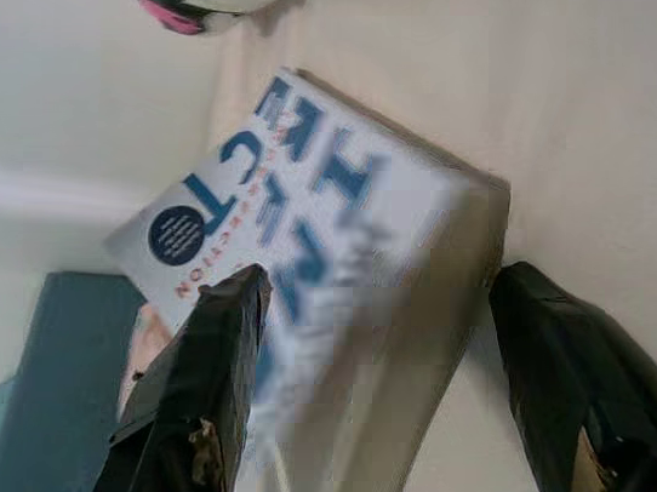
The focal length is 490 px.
**Question:** In this picture, how far from the camera is the spot at (241, 315) in centimetres? Roughly is fine. Reply in plain English.
**Answer:** The z-distance from the camera to the spot at (241, 315) is 9 centimetres.

**Question:** Can you tell if the spot at (370, 182) is closer to the camera than the spot at (433, 259)?
**Answer:** Nope.

**Question:** closer to camera: the spot at (337, 464) or the spot at (228, 433)? Reply in plain English.
**Answer:** Comparing how far the spot at (337, 464) and the spot at (228, 433) are from the camera, the nearer is the spot at (228, 433).

**Question:** From this vantage point, how far off is the spot at (526, 150) in centimetres? Roughly is fine. Reply in plain English.
**Answer:** The spot at (526, 150) is at a depth of 10 centimetres.

**Question:** Report the depth value at the spot at (469, 387). (in centimetres) Roughly is fine. Reply in plain English.
**Answer:** By my estimate, the spot at (469, 387) is 12 centimetres from the camera.

**Question:** what is distance between the spot at (526, 150) and the spot at (370, 182)
(in centimetres) Roughly is fine. Reply in plain English.
**Answer:** The actual distance between the spot at (526, 150) and the spot at (370, 182) is close to 4 centimetres.

